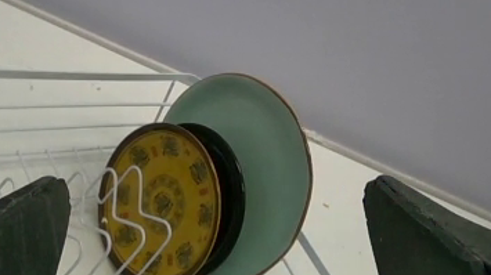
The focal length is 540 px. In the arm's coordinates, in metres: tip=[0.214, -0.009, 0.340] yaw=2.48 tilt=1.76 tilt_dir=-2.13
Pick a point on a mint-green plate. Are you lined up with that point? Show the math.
Mint-green plate: pixel (269, 154)
Spot straight below the gripper: below the picture
Offset right in the picture ≈ 0.132 m
Offset up in the picture ≈ 0.251 m
Picture right, in the arm's axes = (cos(yaw), sin(yaw)) = (cos(2.48), sin(2.48)) = (-0.789, 0.614)
Picture up, in the arm's axes = (-sin(yaw), cos(yaw)) = (-0.614, -0.789)
Move = offset right × picture right + offset up × picture up = 0.132 × (-0.789, 0.614) + 0.251 × (-0.614, -0.789) = (-0.258, -0.117) m
Target = tip + move = (0.214, -0.009) + (-0.258, -0.117) = (-0.044, -0.126) m
Length of the move = √((-0.258)² + (-0.117)²) = 0.283 m
Lined up (within 0.02 m)? 0.283 ≥ 0.02, so no
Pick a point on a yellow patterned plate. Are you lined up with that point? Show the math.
Yellow patterned plate: pixel (162, 202)
Spot straight below the gripper: below the picture
Offset right in the picture ≈ 0.067 m
Offset up in the picture ≈ 0.232 m
Picture right, in the arm's axes = (cos(yaw), sin(yaw)) = (cos(2.48), sin(2.48)) = (-0.789, 0.614)
Picture up, in the arm's axes = (-sin(yaw), cos(yaw)) = (-0.614, -0.789)
Move = offset right × picture right + offset up × picture up = 0.067 × (-0.789, 0.614) + 0.232 × (-0.614, -0.789) = (-0.195, -0.142) m
Target = tip + move = (0.214, -0.009) + (-0.195, -0.142) = (0.019, -0.151) m
Length of the move = √((-0.195)² + (-0.142)²) = 0.241 m
Lined up (within 0.02 m)? 0.241 ≥ 0.02, so no
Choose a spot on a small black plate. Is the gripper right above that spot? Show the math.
Small black plate: pixel (231, 183)
Spot straight below the gripper: below the picture
Offset right in the picture ≈ 0.110 m
Offset up in the picture ≈ 0.233 m
Picture right, in the arm's axes = (cos(yaw), sin(yaw)) = (cos(2.48), sin(2.48)) = (-0.789, 0.614)
Picture up, in the arm's axes = (-sin(yaw), cos(yaw)) = (-0.614, -0.789)
Move = offset right × picture right + offset up × picture up = 0.110 × (-0.789, 0.614) + 0.233 × (-0.614, -0.789) = (-0.230, -0.116) m
Target = tip + move = (0.214, -0.009) + (-0.230, -0.116) = (-0.016, -0.125) m
Length of the move = √((-0.230)² + (-0.116)²) = 0.258 m
Lined up (within 0.02 m)? 0.258 ≥ 0.02, so no
